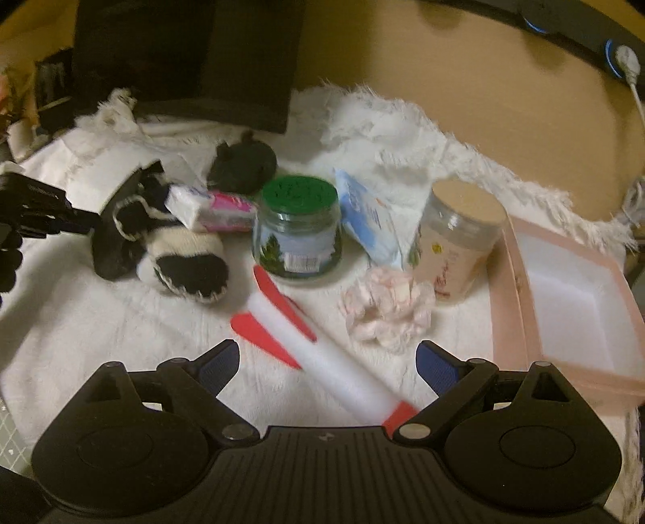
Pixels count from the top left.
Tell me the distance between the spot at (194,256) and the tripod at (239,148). No tripod visible.
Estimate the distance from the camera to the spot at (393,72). 342 mm.
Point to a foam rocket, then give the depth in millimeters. (323,355), 194 mm
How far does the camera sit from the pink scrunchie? 220 mm.
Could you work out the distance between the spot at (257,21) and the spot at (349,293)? 336 mm.
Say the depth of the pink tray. 304 mm.
